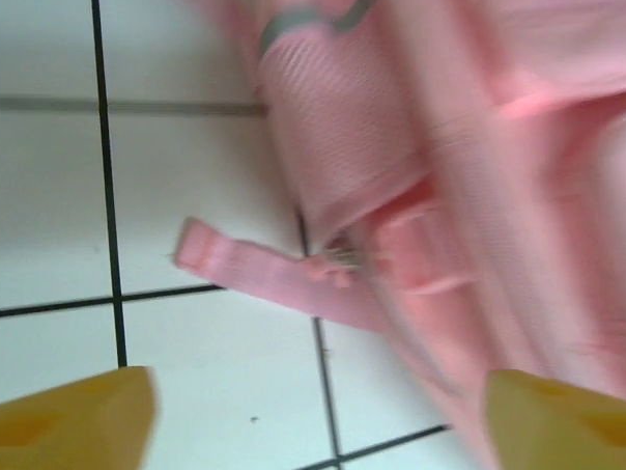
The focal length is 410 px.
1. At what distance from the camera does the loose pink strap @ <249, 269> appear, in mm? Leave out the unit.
222
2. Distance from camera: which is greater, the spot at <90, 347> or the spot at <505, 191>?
spot at <90, 347>
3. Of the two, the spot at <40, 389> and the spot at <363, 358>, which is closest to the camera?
spot at <40, 389>
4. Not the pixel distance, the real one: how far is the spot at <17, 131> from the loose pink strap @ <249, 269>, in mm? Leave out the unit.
131
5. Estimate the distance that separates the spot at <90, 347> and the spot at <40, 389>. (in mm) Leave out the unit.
25
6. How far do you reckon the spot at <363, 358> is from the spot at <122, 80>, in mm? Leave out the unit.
202
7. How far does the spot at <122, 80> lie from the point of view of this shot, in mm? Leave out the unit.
220
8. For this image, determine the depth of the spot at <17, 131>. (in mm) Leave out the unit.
197
